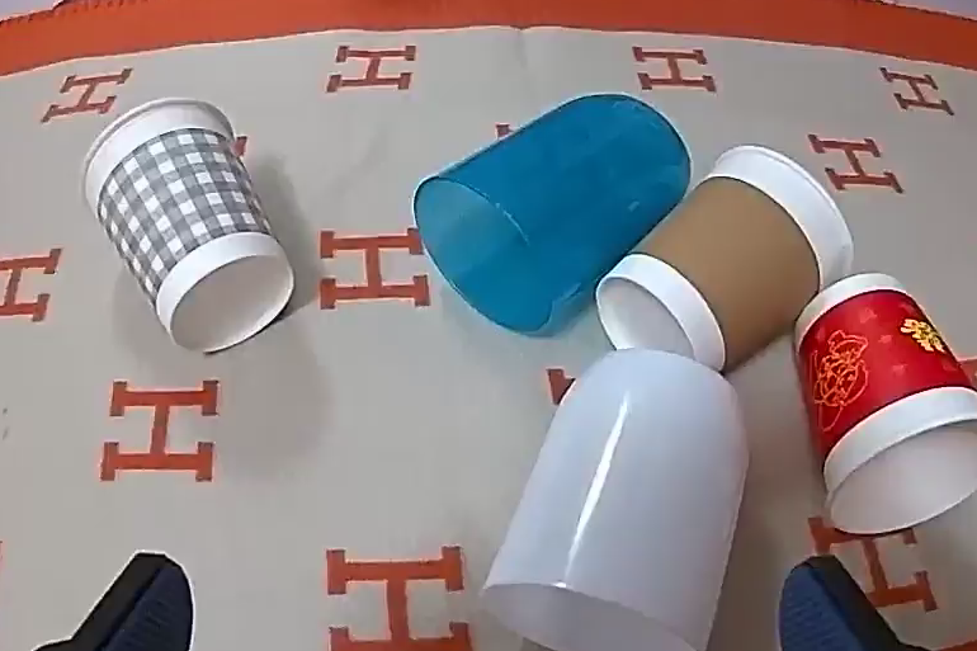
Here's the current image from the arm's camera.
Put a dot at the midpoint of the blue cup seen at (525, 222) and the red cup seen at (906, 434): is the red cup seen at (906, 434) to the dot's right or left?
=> right
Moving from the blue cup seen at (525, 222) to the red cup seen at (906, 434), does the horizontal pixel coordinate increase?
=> yes
